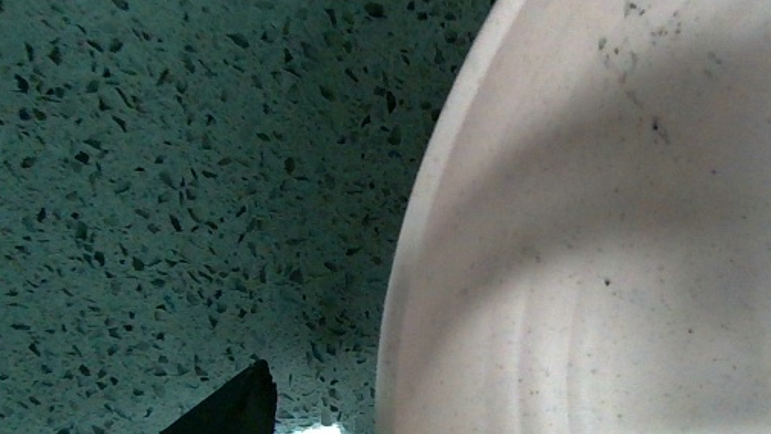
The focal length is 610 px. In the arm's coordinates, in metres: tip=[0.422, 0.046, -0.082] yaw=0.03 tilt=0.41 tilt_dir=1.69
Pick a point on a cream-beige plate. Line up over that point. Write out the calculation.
Cream-beige plate: pixel (687, 190)
Spot straight below the gripper: (522, 378)
Gap right in the image: about 0.027 m
Gap up in the image: about 0.033 m
Image right, in the arm's axes = (cos(yaw), sin(yaw)) = (cos(0.03), sin(0.03)) = (1.000, 0.030)
Image up, in the arm's axes = (-sin(yaw), cos(yaw)) = (-0.030, 1.000)
Move = gap right * image right + gap up * image up = 0.027 * (1.000, 0.030) + 0.033 * (-0.030, 1.000) = (0.026, 0.034) m
Target = tip + move = (0.422, 0.046) + (0.026, 0.034) = (0.448, 0.080) m
Length of the move = sqrt(0.026^2 + 0.034^2) = 0.043 m
Lined up before the move (within 0.02 m)? 0.043 >= 0.02, so no
